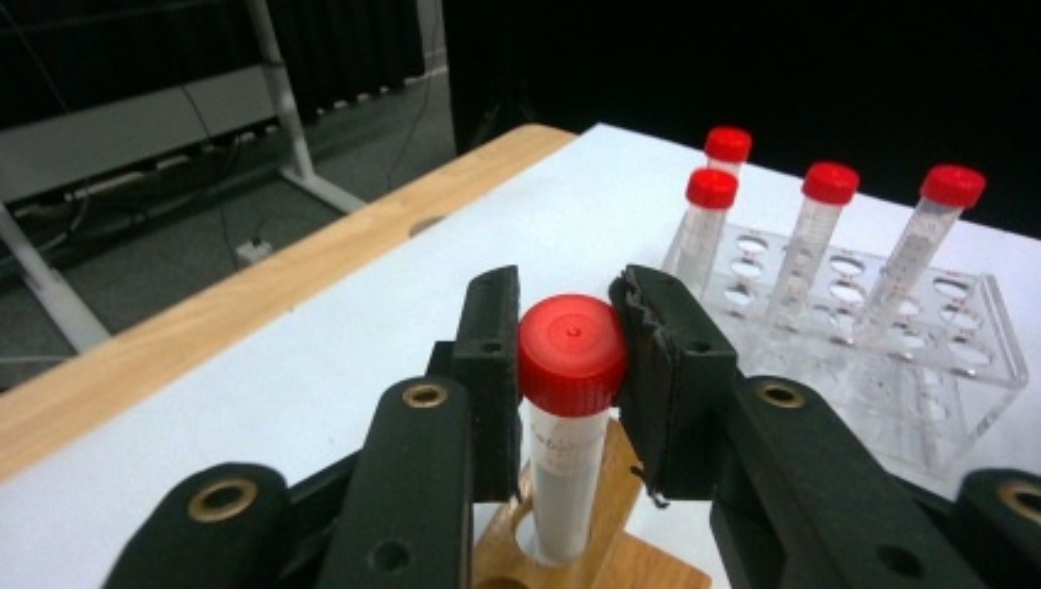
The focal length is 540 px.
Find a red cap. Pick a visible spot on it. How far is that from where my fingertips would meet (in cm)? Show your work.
Where the fingertips would meet: at (565, 330), depth ~ 11.4 cm
Red cap: at (951, 187), depth ~ 23.0 cm
Ahead = object depth - fingertip depth = 23.0 - 11.4 = 11.6 cm
Right of the fingertips ~ 17.8 cm
Down from the fingertips ~ -5.4 cm
Straight-line distance = sqrt(ahead**2 + right**2 + down**2) = sqrt(11.6**2 + 17.8**2 + (-5.4)**2) = 21.9 cm
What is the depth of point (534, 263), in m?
0.40
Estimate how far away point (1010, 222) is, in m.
0.74
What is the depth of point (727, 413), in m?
0.07
